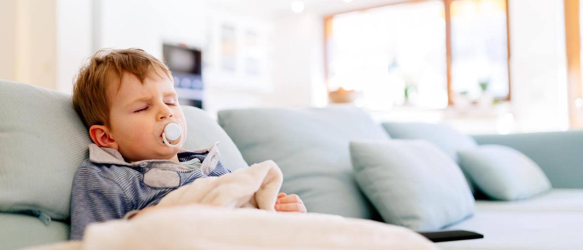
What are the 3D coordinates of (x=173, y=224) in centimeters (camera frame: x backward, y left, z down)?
(-54, 13, 11)

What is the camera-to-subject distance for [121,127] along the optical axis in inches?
41.4

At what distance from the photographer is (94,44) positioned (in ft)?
11.4

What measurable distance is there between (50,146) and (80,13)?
2.63 m

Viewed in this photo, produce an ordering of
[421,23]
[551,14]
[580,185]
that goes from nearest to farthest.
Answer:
[580,185] < [551,14] < [421,23]

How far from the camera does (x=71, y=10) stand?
10.7ft

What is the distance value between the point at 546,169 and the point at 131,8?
3.01m

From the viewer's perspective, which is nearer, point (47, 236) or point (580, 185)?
point (47, 236)

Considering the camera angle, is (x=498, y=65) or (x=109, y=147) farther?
(x=498, y=65)

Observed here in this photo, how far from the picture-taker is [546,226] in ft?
5.06

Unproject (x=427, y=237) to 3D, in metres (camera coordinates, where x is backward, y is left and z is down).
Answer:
(-1.28, -0.35, 0.29)

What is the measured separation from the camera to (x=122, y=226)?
56 centimetres

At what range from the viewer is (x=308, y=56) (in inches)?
255

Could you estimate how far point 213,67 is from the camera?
5.36 metres

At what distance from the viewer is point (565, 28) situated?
16.3ft

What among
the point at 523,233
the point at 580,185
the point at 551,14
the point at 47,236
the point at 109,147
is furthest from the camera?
the point at 551,14

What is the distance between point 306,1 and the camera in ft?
20.1

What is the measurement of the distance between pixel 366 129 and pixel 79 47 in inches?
87.7

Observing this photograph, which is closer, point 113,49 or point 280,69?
point 113,49

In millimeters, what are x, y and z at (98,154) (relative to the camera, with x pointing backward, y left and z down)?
(-1013, 390, 59)

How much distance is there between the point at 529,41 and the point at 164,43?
141 inches

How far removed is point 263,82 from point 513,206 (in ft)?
14.5

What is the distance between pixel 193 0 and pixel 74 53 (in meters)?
1.44
